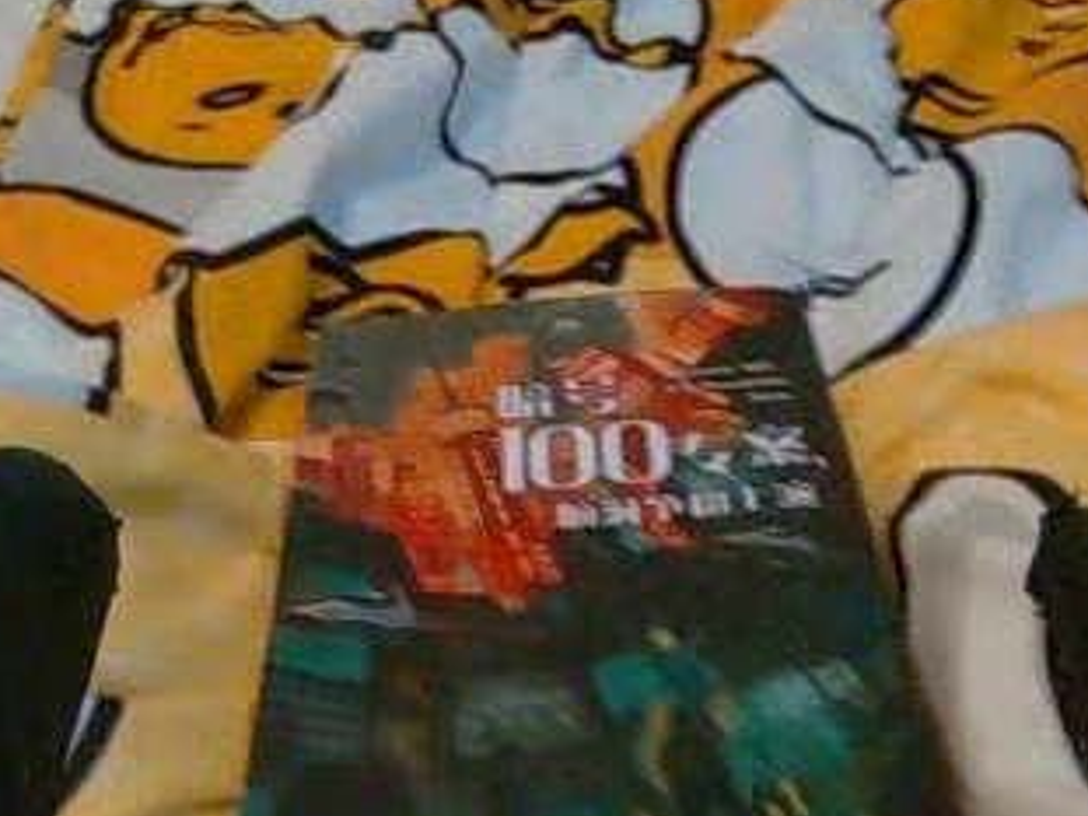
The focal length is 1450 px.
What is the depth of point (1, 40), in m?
0.620
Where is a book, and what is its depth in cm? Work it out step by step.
Pixel: (589, 621)
Edges: (275, 629), (894, 608)
Size in pixels = √((894 - 275)² + (629 - 608)²) = 619 px
True size ≈ 13.5 cm
Distance = focal length · true size / size in pixels = 1450 · 13.5 / 619 = 31.6 cm
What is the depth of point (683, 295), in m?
0.406
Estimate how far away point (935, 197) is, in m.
0.464
